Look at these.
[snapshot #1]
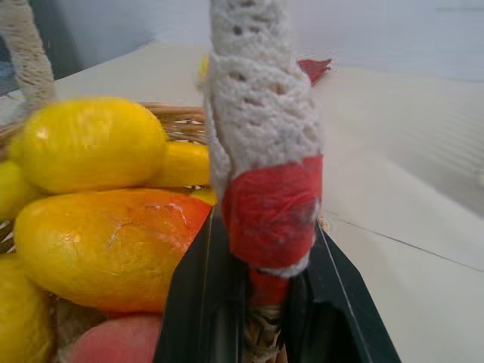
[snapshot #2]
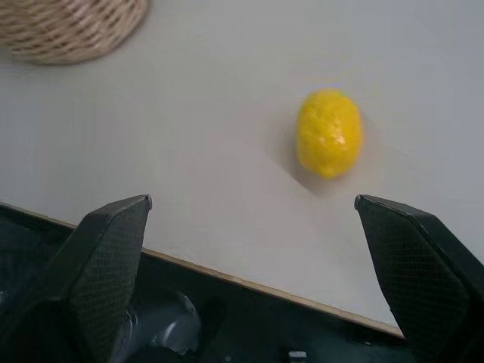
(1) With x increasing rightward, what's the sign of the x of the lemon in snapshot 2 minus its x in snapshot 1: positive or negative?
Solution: positive
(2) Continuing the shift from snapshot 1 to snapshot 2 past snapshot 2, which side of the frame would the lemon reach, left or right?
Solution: right
